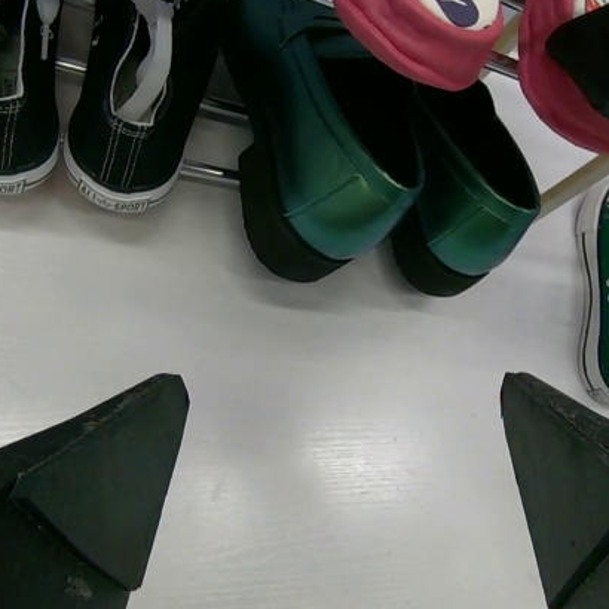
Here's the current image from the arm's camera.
Question: Quick one, camera's view: which side of the chrome rod at (x=198, y=171) is closer to the gripper, left or right?
[1] right [2] left
Answer: [1] right

Question: Which way should the wrist camera pan, right or left, to bring the flip-flop at (x=425, y=11) to the middle of the image?
[1] right [2] left
Answer: [1] right

Question: If the camera moved only as far as the chrome rod at (x=198, y=171) is away, would it still fall short of the flip-flop at (x=425, y=11)?
[1] no [2] yes
Answer: [1] no

Question: Picture a shutter sliding down over the image from the top. Which gets covered first: the flip-flop at (x=425, y=11) or the chrome rod at (x=198, y=171)?
[1] the flip-flop [2] the chrome rod
Answer: [1] the flip-flop

Question: If the goal is to get the dark teal slip-on at (x=474, y=211) farther from the photo's vertical midline, should I tap its left or right side?
[1] left [2] right
Answer: [1] left

Question: If a laser pointer held at the chrome rod at (x=198, y=171) put its dot on the flip-flop at (x=425, y=11), in which direction across the image was it shining, left or right?
[1] left [2] right
Answer: [2] right

